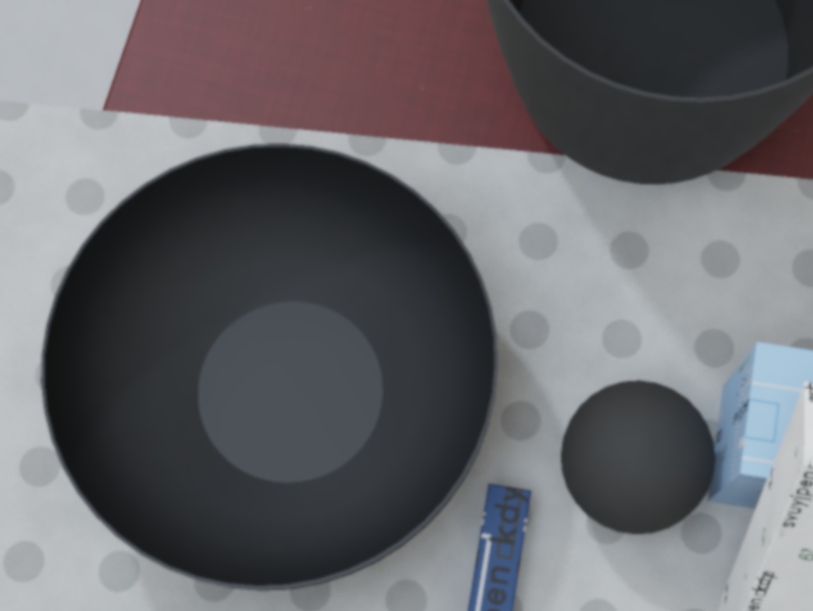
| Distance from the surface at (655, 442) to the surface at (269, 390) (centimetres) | 15.6 |
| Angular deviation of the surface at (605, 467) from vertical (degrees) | 55 |
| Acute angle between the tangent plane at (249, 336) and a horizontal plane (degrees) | 0 |
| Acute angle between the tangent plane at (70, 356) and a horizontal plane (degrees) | 72 |
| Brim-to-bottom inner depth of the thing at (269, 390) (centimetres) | 5.7 |
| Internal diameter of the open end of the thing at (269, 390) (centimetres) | 15.8 |
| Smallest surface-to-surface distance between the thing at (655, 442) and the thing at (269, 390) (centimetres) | 3.0 |
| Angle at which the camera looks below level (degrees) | 75 |
